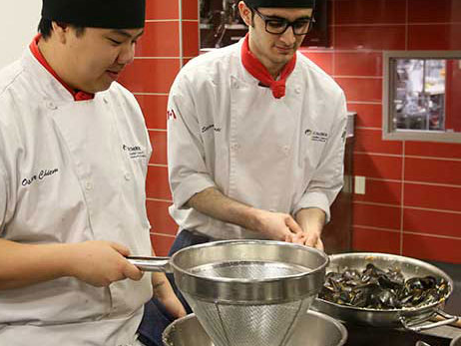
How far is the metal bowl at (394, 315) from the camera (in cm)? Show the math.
Edge pixels: (315, 299), (457, 317)
Actual size ≈ 33.0 cm
Apparent size = √((457 - 315)² + (317 - 299)²) = 143 px
Focal length ≈ 740 px
Depth = focal length × actual size / apparent size = 740 × 33.0 / 143 = 170.8 cm
